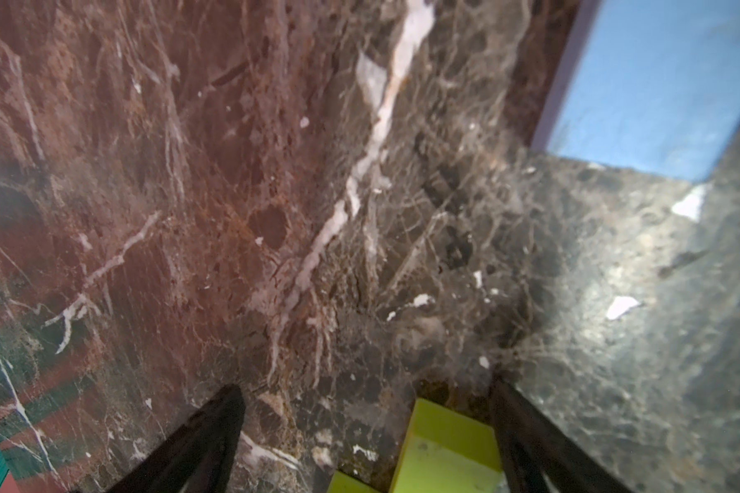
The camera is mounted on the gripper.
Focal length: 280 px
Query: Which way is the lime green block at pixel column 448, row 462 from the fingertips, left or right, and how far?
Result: right by 2.7 cm
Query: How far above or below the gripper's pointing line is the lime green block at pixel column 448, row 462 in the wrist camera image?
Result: down by 1.5 cm
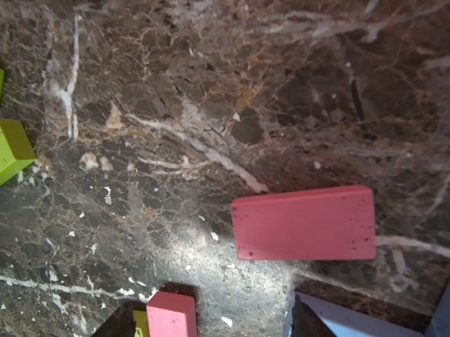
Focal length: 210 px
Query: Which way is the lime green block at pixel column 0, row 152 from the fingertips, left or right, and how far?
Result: left by 15.2 cm
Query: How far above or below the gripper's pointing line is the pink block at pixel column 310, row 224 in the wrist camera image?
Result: up by 3.4 cm
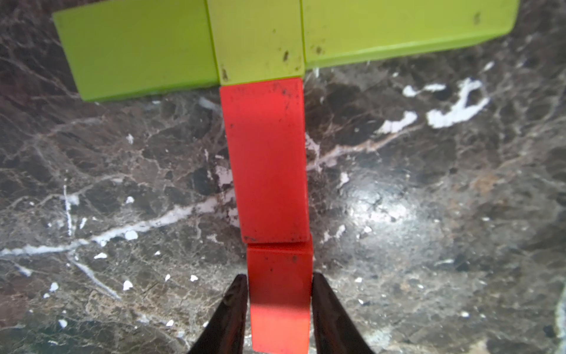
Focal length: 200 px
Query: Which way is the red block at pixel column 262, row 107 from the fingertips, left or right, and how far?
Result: left by 0.6 cm
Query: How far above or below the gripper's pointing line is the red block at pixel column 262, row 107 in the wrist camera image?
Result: up by 7.5 cm
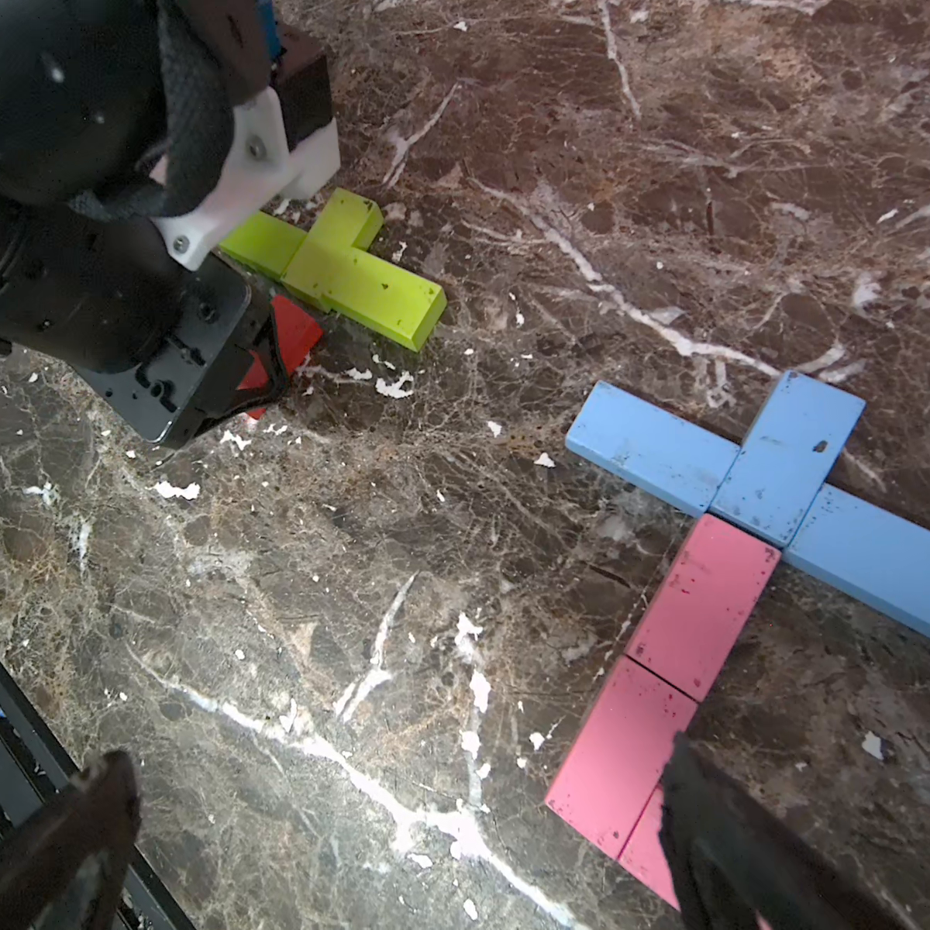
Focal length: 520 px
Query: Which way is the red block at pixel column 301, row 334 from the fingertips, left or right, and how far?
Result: left by 5.3 cm
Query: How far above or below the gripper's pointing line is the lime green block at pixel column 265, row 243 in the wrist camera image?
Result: up by 6.6 cm
